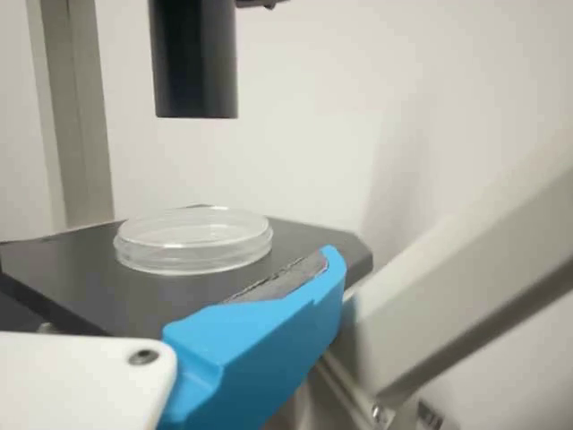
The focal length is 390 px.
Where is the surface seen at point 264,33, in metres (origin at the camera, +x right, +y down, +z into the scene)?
(-0.035, -0.283, 0.615)

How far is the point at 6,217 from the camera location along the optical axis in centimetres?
100.6

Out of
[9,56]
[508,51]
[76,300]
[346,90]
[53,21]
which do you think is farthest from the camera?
[9,56]

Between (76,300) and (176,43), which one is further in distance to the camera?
(176,43)

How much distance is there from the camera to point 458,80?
18.27 inches

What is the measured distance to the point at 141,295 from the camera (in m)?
0.183

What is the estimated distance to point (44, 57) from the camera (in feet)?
0.935

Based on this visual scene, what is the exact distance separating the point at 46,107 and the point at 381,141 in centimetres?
39.1

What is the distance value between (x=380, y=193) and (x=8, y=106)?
0.875m

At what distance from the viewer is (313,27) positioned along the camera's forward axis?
1.857 feet

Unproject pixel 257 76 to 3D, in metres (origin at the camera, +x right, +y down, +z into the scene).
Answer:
(-0.049, -0.226, 0.643)

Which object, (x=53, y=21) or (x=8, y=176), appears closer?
(x=53, y=21)

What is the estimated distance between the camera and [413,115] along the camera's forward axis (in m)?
0.503

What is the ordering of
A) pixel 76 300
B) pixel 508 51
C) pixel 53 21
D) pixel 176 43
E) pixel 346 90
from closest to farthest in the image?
1. pixel 76 300
2. pixel 176 43
3. pixel 53 21
4. pixel 508 51
5. pixel 346 90

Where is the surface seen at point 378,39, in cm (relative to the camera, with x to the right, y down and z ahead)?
(11.9, -22.9, 51.5)

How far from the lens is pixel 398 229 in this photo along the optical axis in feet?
1.754

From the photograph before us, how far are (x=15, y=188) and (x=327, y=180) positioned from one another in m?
0.826

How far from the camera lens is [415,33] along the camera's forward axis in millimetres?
486

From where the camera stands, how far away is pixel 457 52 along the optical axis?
18.12 inches

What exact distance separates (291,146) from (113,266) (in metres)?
0.446

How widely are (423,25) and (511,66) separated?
0.114 metres

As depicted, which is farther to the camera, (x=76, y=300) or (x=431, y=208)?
(x=431, y=208)

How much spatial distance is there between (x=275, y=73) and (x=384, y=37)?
0.601 feet
